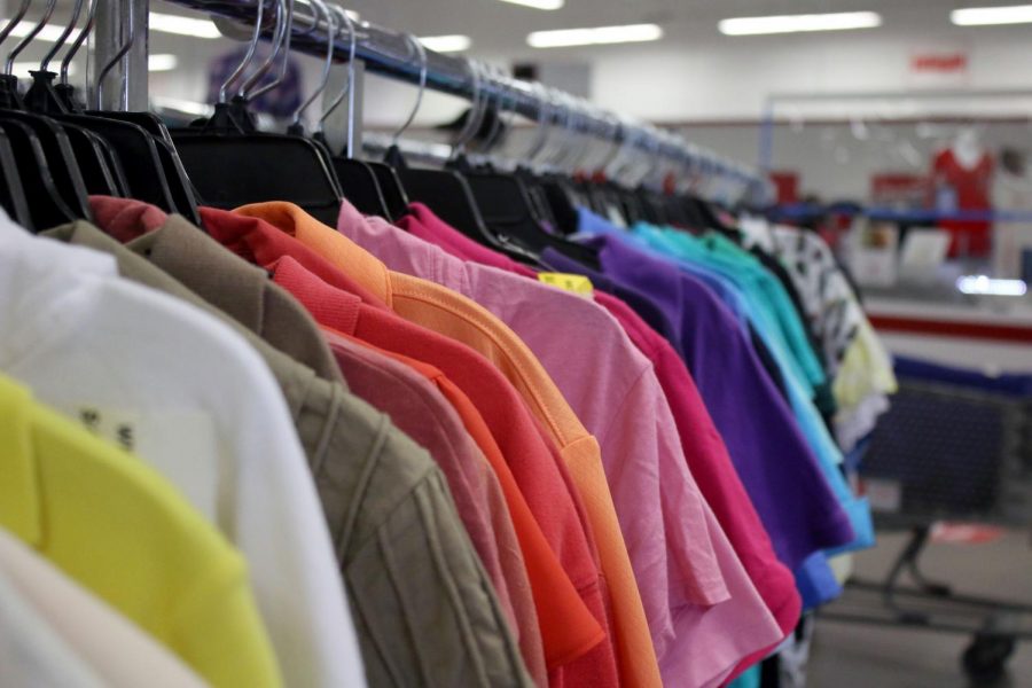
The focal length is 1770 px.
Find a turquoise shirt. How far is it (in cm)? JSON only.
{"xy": [779, 350], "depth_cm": 162.6}
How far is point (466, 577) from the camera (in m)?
0.912
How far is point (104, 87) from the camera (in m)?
1.225
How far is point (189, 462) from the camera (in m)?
0.852
